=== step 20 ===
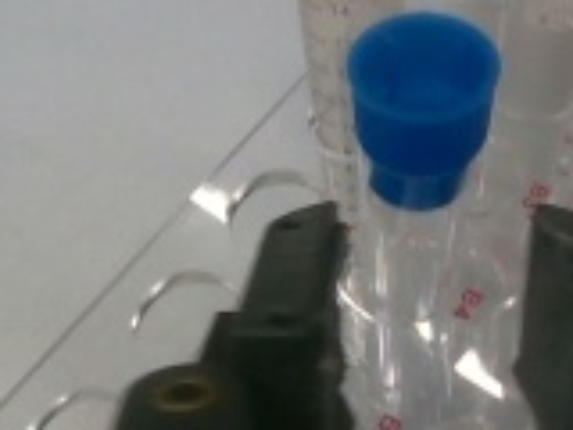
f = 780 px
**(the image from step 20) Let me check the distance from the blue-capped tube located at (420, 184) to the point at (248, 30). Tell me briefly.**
Best guess: 19.9 cm.

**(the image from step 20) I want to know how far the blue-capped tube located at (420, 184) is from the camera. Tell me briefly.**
Estimated at 8.0 cm.

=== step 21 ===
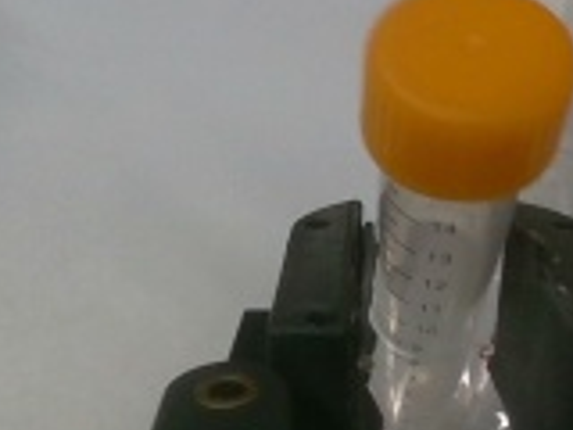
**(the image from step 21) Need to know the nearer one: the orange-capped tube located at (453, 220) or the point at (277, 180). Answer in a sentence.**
The orange-capped tube located at (453, 220) is nearer the lens.

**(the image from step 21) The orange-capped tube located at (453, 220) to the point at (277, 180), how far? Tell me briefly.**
About 14.5 cm apart.

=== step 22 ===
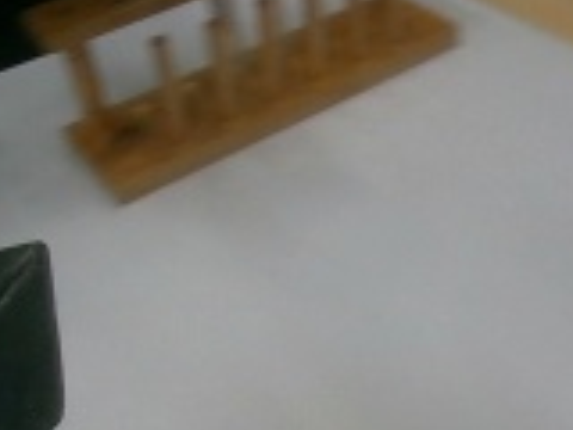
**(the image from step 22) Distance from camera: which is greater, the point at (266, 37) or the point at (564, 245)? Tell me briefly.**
The point at (266, 37), by depth.

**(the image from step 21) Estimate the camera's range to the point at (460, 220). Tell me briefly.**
Depth: 7.5 cm.

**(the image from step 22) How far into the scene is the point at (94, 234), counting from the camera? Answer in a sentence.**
It's roughly 39.4 cm from the lens.

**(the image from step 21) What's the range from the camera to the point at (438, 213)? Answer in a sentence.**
The point at (438, 213) sits about 7.4 cm away.

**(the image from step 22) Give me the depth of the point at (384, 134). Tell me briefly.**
Around 43.2 cm.

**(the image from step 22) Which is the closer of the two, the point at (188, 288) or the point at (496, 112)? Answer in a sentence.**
The point at (188, 288) is closer.

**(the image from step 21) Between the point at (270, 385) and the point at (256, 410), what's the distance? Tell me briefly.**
Around 0.4 cm, point to point.

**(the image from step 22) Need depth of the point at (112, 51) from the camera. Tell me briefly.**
About 53.0 cm from the camera.

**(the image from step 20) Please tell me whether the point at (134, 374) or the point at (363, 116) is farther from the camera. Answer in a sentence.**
The point at (134, 374) is the more distant one.

